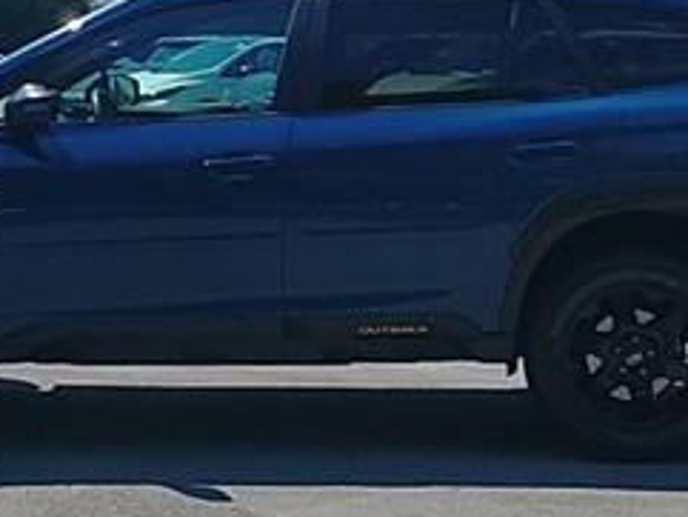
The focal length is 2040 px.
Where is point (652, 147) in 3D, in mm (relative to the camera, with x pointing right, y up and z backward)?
(1145, 415, -7641)

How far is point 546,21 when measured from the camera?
783 centimetres

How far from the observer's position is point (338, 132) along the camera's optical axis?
7.65 meters

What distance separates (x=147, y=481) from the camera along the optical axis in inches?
288

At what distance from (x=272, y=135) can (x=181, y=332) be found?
82 cm

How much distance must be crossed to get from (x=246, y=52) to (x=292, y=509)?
6.31ft

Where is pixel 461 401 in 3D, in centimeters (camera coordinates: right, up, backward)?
(51, -62, -892)

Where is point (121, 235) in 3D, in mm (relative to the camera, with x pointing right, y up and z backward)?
(-835, 85, -7606)

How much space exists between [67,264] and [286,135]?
0.96 metres

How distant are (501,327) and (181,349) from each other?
121 cm

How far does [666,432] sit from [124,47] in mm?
2521

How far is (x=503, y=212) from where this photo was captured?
7605mm

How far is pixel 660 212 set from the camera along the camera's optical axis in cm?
766

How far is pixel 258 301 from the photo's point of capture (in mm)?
7661

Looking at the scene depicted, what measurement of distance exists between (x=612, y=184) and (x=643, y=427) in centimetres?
92

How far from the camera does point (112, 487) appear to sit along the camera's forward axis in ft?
23.7

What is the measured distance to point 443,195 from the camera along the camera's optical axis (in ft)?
24.9

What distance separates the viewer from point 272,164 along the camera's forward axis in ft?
24.9
